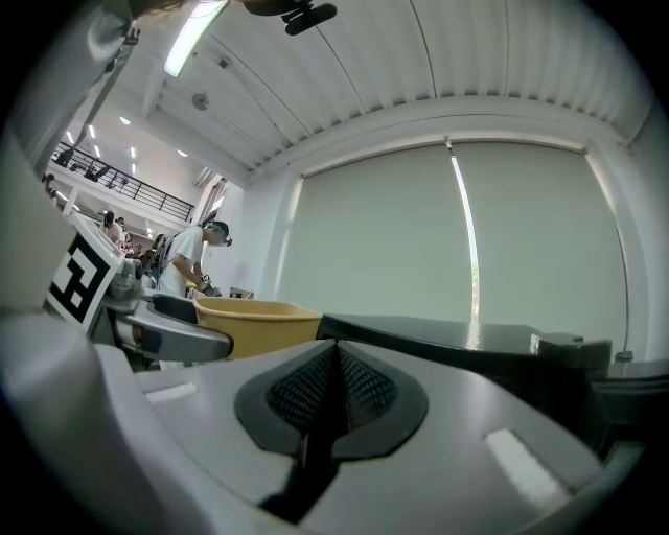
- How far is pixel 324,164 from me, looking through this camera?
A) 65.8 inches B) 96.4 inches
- A
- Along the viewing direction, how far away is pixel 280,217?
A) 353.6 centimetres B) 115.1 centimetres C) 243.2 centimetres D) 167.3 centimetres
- D
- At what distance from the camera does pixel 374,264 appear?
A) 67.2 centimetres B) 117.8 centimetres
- B
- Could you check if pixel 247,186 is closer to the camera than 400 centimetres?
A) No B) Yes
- B
